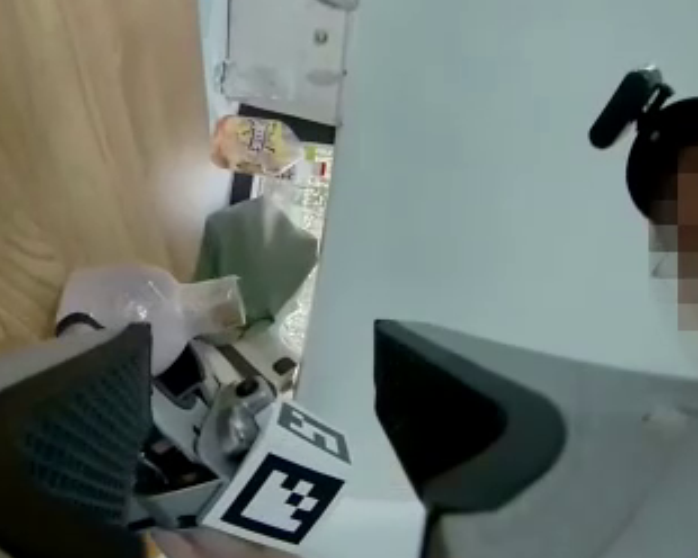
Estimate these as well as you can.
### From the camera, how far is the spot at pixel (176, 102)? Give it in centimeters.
28.2 cm.

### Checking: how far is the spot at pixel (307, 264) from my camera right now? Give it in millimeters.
657 mm.

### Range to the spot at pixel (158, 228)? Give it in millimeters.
321 mm.

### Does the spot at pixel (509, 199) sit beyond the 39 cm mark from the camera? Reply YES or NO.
YES.

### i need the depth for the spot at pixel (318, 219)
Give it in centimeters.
75.4 cm.

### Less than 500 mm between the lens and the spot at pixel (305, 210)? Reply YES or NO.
NO.

